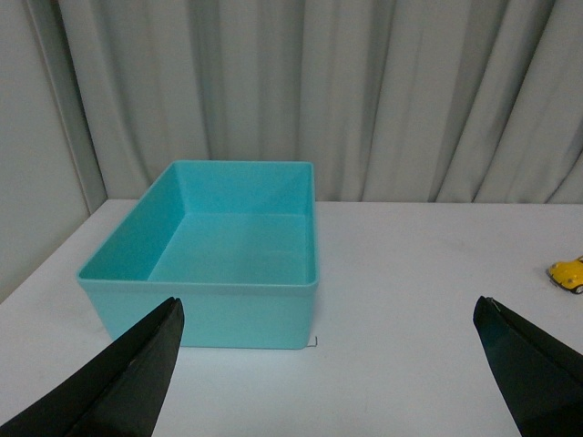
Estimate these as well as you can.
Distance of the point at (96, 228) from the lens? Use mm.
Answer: 623
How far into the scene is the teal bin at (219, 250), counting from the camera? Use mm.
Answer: 559
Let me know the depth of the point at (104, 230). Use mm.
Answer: 617
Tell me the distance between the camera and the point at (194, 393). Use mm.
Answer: 352
